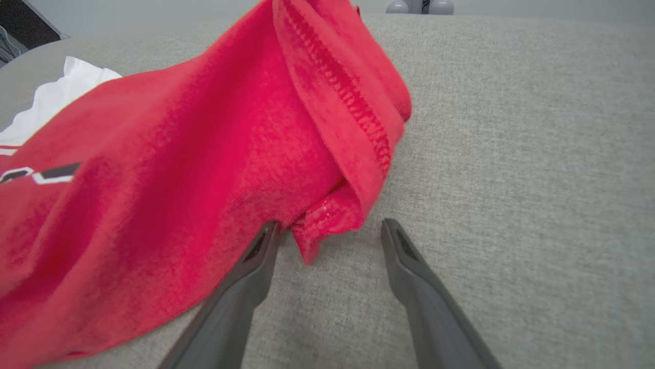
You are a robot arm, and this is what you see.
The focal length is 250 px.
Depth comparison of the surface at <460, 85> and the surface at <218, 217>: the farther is the surface at <460, 85>.
